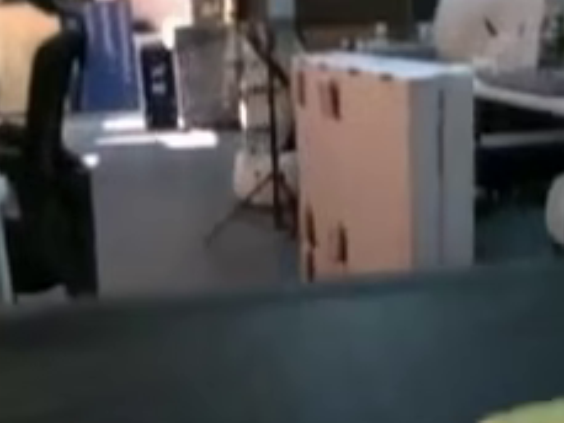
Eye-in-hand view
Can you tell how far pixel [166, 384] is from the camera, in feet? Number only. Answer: 1.7
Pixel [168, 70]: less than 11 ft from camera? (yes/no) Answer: no
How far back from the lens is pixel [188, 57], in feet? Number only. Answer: 21.1
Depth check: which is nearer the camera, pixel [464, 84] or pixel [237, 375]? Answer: pixel [237, 375]
